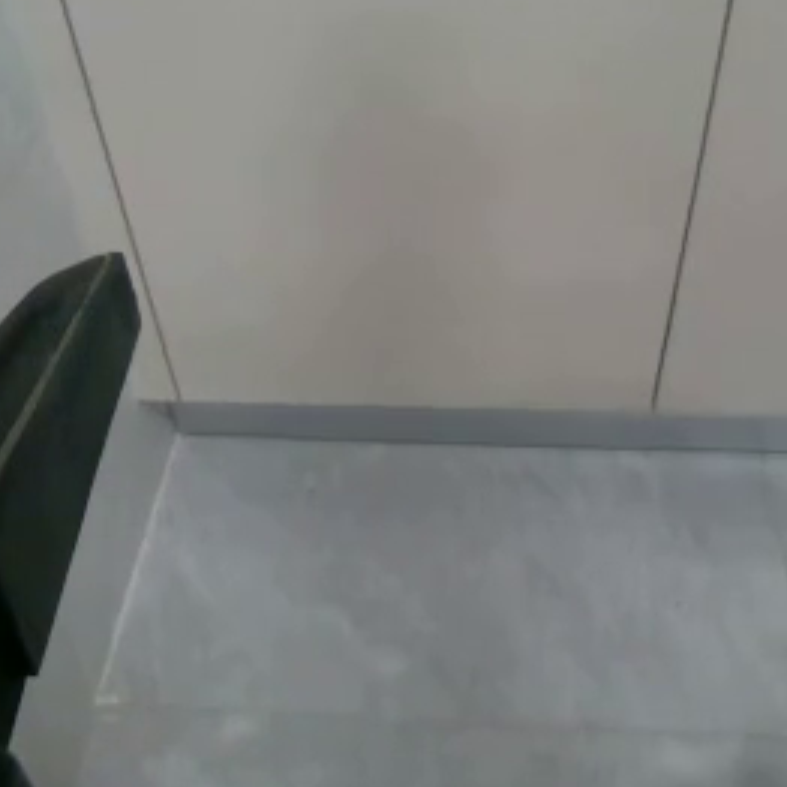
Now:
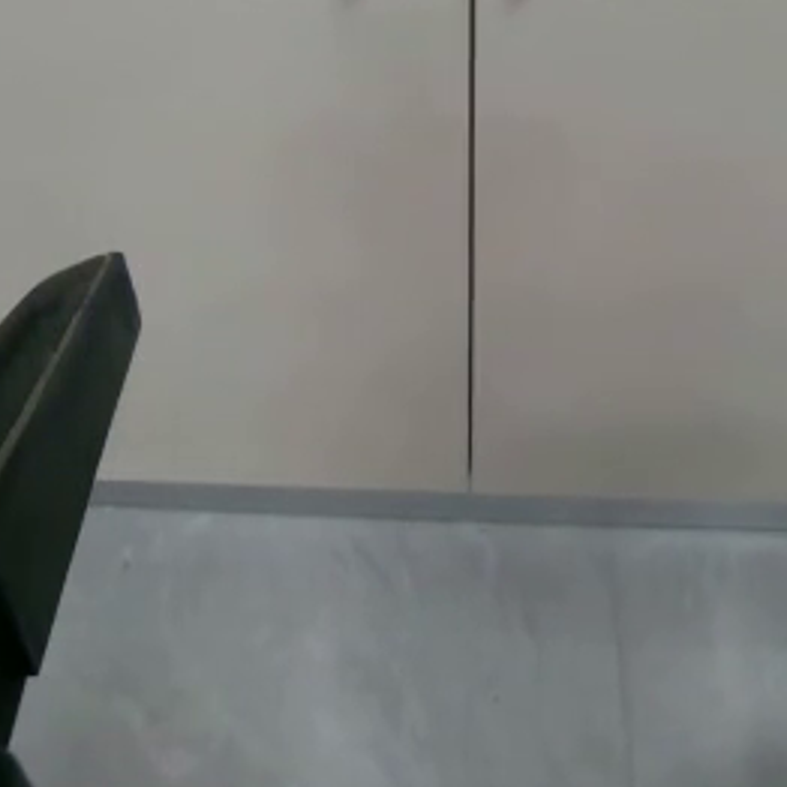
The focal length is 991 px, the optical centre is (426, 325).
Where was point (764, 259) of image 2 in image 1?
out of view
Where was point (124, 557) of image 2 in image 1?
[311, 481]
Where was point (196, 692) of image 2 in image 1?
[397, 600]
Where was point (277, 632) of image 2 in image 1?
[465, 547]
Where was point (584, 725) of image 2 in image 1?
[762, 627]
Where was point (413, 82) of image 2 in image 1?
[683, 7]
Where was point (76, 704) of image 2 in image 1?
[285, 611]
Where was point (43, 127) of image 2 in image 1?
[333, 49]
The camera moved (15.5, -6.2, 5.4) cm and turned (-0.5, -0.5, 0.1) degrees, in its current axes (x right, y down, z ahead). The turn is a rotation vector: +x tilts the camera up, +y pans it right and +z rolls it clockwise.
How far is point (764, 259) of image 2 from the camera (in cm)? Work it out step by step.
Same point in image 1: out of view, so can't triangulate
Estimated depth ≈ 56.1 cm
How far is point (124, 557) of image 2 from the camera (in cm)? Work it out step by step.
Same point in image 1: (311, 481)
Lens distortion: small
With the camera's turn undone = (311, 481) rotated by (0.5, 0.5, -0.1) degrees = (320, 472)
Disparity in x = 320 - 124 = 196 px
Pixels from centre = 320 - 426 = -106 px
Depth = (focal length × move right - pixels from centre × move ahead) / disparity = (991 × 15.5 - (-106) × 5.4) / 196 = (15360.5 - (-572.4)) / 196 = 15932.9 / 196 = 81.3 cm
